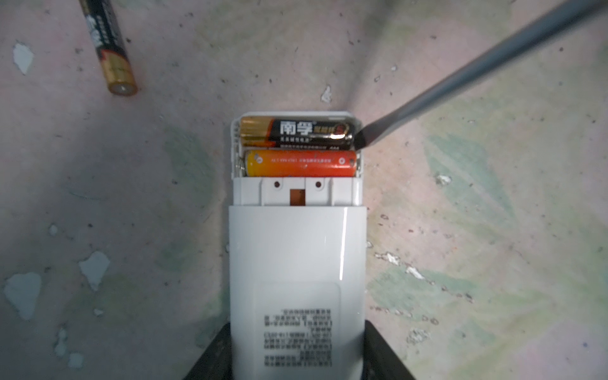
**What's the distance to the orange battery at pixel x=301, y=163 from the camera position? Roughly is fine.**
8 cm

**How long is the orange battery at pixel x=301, y=163 in actual size? Roughly is fine.**
4 cm

**So how far away from us is the black-and-gold battery at pixel x=296, y=132 in this picture? Roughly is fine.**
8 cm

**I want to know how far the orange battery at pixel x=301, y=163 is from the black-and-gold battery at pixel x=296, y=132. Roughly is fine.**
1 cm

